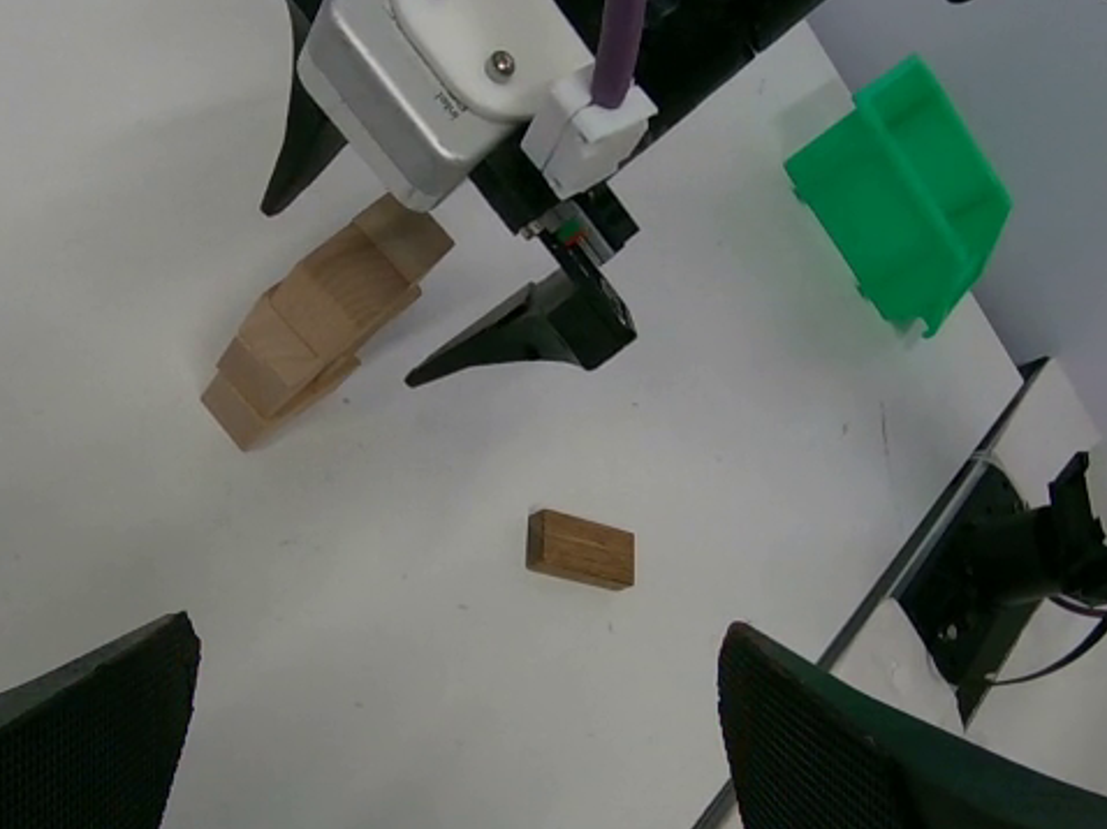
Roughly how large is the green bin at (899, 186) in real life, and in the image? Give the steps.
Actual span ≈ 15.4 cm
Edge pixels: (852, 114), (967, 290)
Span in pixels = √((967 − 852)² + (290 − 114)²) = 210 px
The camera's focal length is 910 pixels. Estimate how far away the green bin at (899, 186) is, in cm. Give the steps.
Depth = focal length × actual span / span in pixels = 910 × 15.4 / 210 = 66.7 cm
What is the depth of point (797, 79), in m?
0.73
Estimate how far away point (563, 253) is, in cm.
24.2
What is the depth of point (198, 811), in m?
0.35
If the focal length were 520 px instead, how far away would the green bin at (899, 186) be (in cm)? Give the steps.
Depth = focal length × actual span / span in pixels = 520 × 15.4 / 210 = 38.1 cm
